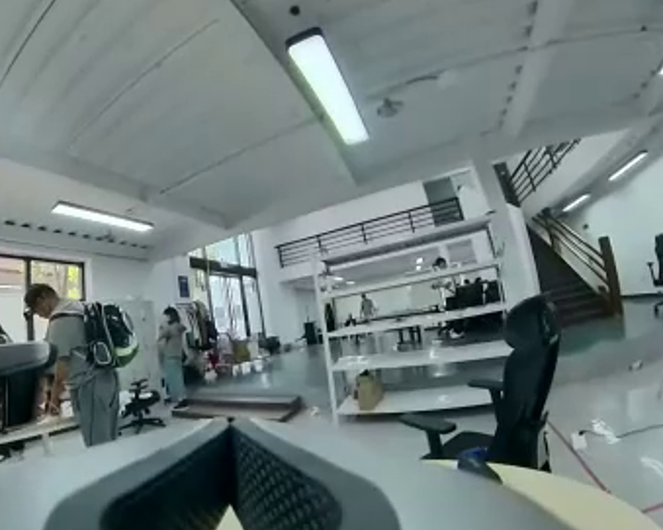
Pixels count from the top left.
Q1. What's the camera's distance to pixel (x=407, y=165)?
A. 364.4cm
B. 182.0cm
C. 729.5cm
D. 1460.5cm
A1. A. 364.4cm

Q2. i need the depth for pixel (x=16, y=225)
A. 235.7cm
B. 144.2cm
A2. A. 235.7cm

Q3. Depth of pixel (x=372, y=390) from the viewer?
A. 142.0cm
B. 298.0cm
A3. B. 298.0cm

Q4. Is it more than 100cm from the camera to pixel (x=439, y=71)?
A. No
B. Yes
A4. B. Yes

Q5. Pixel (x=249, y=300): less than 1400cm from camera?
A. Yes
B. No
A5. A. Yes

